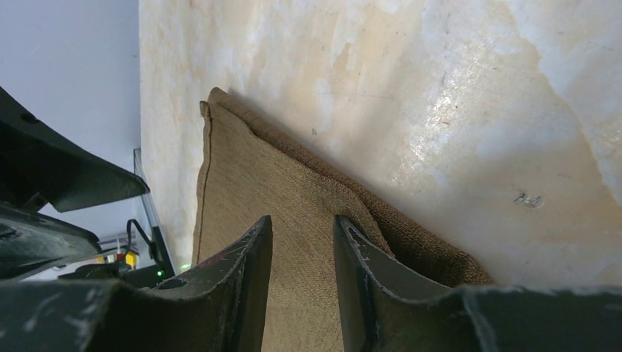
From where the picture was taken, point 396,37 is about 4.6 in away.
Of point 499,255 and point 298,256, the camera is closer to point 499,255.
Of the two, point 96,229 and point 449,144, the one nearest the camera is point 449,144.
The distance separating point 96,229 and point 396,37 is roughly 34.8 in.
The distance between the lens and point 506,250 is 3.7 in.
